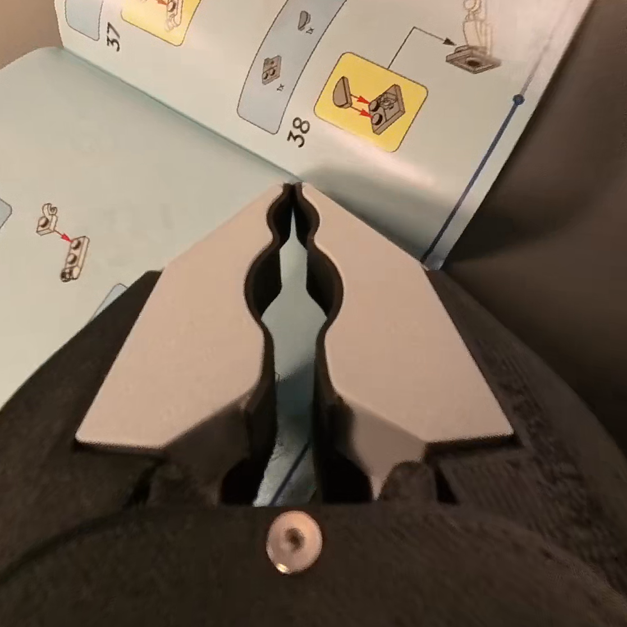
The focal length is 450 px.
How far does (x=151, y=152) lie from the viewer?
15.7cm

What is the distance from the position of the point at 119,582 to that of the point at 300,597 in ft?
0.062

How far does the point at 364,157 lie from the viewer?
0.139 metres

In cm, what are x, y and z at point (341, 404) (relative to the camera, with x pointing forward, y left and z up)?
(7.4, -0.4, -1.3)

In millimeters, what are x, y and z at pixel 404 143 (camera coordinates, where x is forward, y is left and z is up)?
(135, -29, 54)

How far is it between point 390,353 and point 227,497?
83 mm

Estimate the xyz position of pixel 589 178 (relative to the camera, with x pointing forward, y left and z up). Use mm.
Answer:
(148, -92, 46)

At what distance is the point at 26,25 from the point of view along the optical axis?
0.169 m

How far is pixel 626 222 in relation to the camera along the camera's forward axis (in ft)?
0.477

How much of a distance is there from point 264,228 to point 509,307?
3.32 inches

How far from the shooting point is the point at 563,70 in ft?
0.497

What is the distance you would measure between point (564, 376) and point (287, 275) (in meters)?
0.089

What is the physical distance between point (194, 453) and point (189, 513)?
0.039 feet

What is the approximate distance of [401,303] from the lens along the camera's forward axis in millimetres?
90

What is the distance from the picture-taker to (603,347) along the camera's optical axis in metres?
0.142

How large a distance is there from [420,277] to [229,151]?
3.73 inches

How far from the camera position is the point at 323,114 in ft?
0.456

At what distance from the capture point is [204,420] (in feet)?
0.230
